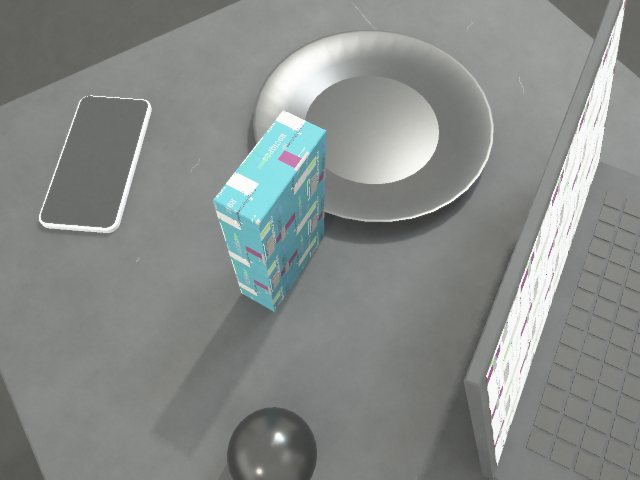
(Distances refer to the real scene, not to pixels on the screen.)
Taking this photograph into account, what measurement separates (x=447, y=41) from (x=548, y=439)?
44.0 centimetres

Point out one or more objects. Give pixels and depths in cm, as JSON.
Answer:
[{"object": "plate", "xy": [384, 121], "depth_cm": 60.8}, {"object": "box", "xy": [275, 209], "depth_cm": 38.6}]

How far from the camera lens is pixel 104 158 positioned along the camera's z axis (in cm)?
58.0

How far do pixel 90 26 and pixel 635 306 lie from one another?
163.9 centimetres

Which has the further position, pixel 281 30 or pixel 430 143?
pixel 281 30

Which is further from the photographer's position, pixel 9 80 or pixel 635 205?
pixel 9 80

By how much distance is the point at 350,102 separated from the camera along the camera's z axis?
2.033 feet

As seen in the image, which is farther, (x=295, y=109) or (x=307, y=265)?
(x=295, y=109)

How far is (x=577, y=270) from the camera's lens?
1.717 feet

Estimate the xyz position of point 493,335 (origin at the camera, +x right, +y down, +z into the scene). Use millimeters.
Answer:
(89, 49, 297)

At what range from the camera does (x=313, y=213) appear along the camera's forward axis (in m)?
0.477

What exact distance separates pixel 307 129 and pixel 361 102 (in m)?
0.233

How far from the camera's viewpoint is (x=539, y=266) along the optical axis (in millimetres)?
369

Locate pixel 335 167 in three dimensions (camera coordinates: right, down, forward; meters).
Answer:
(0.016, -0.073, 0.582)

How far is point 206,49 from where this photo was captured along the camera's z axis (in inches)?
25.93

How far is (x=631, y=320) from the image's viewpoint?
50.1 cm

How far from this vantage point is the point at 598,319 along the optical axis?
501 millimetres

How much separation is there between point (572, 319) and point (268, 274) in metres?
0.268
